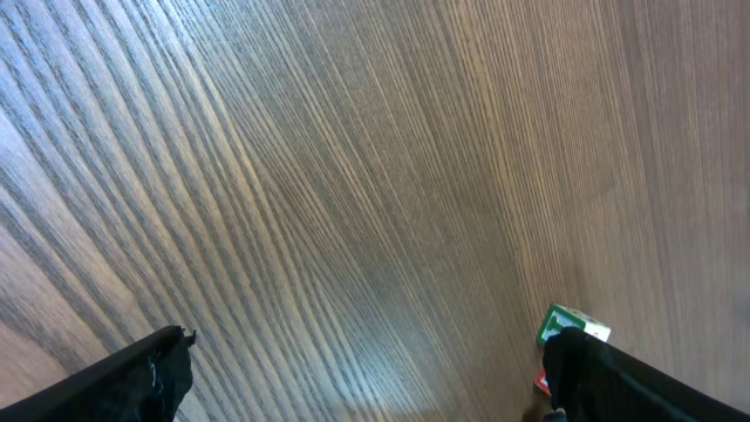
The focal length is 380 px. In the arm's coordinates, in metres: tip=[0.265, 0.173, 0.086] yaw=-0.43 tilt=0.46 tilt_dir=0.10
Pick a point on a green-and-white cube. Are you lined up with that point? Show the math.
Green-and-white cube: at (564, 317)
Spot straight below the gripper: (292, 237)
Error right in the image ≈ 0.186 m
Error up in the image ≈ -0.077 m
Image right, in the arm's axes = (cos(yaw), sin(yaw)) = (cos(-0.43), sin(-0.43)) = (0.909, -0.417)
Image up, in the arm's axes = (-sin(yaw), cos(yaw)) = (0.417, 0.909)
Move = error right * image right + error up * image up = 0.186 * (0.909, -0.417) + (-0.077) * (0.417, 0.909) = (0.137, -0.148) m
Goal = tip + move = (0.265, 0.173) + (0.137, -0.148) = (0.402, 0.025) m
Length of the move = sqrt(0.137^2 + (-0.148)^2) = 0.202 m
Lined up (within 0.02 m)? 0.202 >= 0.02, so no
